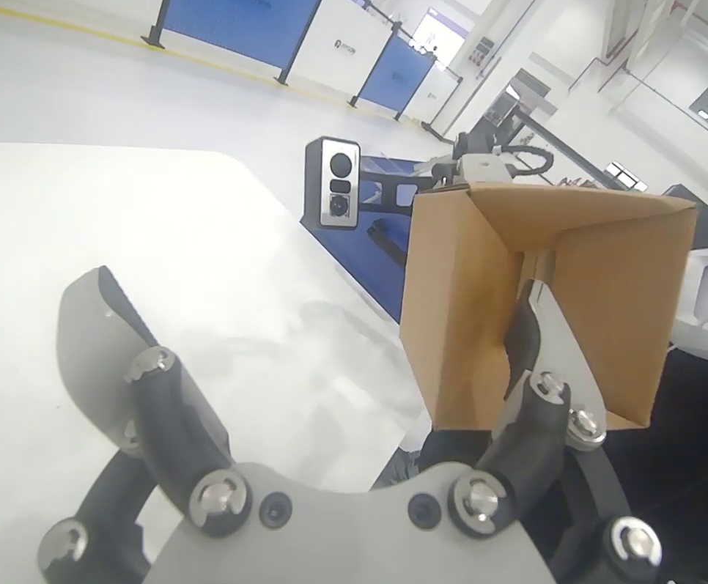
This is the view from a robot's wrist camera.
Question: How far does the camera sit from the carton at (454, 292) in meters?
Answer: About 0.12 m

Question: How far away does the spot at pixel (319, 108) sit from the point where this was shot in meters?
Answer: About 3.80 m

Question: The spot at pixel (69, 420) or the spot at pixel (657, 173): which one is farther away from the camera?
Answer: The spot at pixel (657, 173)

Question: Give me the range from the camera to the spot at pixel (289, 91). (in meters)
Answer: About 3.63 m

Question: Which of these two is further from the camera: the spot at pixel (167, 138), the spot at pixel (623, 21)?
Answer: The spot at pixel (623, 21)

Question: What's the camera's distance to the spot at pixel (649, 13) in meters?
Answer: About 4.69 m

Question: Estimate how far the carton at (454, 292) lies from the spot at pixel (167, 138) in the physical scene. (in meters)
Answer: About 2.28 m

